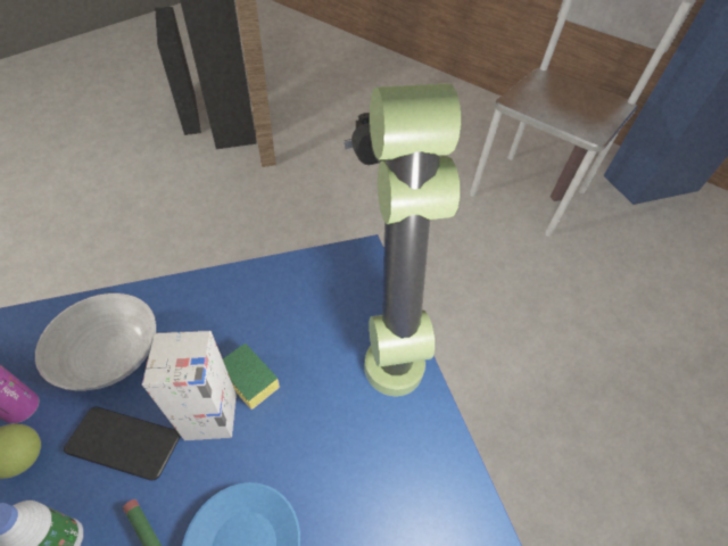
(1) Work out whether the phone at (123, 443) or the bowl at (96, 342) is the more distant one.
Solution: the bowl
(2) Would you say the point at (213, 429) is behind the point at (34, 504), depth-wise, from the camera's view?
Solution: yes
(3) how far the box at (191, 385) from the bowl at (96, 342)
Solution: approx. 35.3 cm
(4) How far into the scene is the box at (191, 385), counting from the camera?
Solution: approx. 54.9 cm
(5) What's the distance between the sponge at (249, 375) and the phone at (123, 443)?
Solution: approx. 20.7 cm
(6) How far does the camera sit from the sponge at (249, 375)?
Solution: approx. 72.6 cm
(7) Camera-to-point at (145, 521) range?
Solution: approx. 60.6 cm
